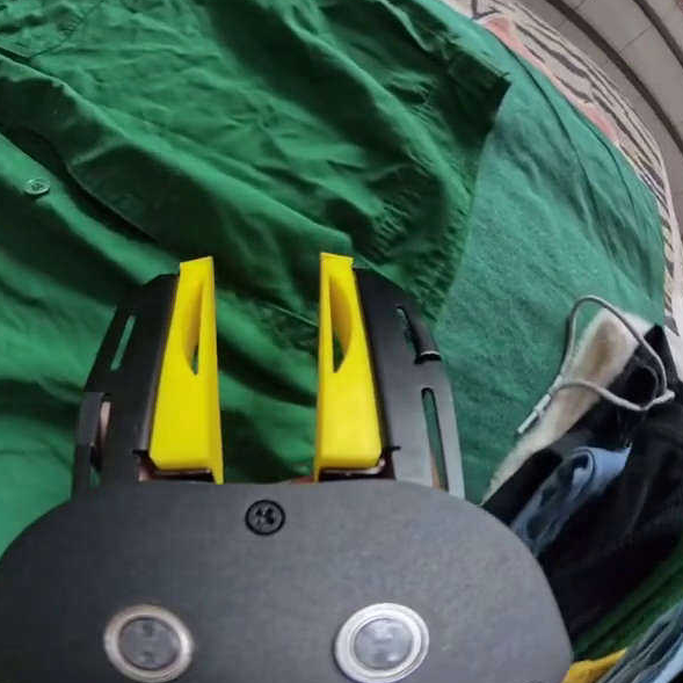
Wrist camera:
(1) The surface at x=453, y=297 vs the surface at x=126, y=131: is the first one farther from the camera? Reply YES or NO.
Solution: YES
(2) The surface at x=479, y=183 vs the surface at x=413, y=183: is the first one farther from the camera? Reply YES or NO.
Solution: YES
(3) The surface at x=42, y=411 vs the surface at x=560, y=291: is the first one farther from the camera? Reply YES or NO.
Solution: NO
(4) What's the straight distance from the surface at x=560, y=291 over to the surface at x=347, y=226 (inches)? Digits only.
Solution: 10.8
